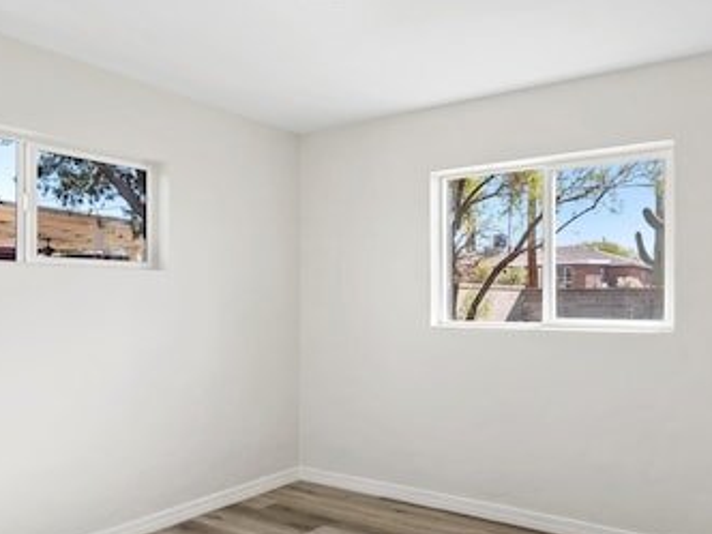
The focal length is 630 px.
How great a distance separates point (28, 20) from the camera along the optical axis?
3085 millimetres

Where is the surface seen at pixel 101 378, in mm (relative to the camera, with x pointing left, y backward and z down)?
(1396, -3569, 629)

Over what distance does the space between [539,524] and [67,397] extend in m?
2.73

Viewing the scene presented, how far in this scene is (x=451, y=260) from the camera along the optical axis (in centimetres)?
428

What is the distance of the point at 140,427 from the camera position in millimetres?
3745

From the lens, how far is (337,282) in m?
4.65

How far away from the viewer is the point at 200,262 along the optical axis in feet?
13.6

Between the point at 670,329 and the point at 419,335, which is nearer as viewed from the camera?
the point at 670,329

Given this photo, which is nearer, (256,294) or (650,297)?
(650,297)

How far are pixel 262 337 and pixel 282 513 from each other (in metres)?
1.23

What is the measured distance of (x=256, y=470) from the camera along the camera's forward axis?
444cm

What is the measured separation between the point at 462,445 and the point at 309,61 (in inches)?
96.7

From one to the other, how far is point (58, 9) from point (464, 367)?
285 cm

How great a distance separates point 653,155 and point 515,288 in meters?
1.10

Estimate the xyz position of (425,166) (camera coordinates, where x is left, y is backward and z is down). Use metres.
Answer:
(-0.48, -4.25, -0.66)

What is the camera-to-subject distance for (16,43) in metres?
3.30

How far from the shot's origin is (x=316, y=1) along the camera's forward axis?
9.21 feet

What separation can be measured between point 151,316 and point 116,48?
1.47m

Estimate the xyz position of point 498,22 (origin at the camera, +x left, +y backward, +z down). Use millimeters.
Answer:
(-657, -2929, -1100)

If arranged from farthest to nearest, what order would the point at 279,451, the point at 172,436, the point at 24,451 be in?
the point at 279,451 → the point at 172,436 → the point at 24,451

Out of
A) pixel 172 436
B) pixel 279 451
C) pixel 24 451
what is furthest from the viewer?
pixel 279 451

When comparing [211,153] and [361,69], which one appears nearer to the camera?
[361,69]

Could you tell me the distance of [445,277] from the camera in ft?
14.0
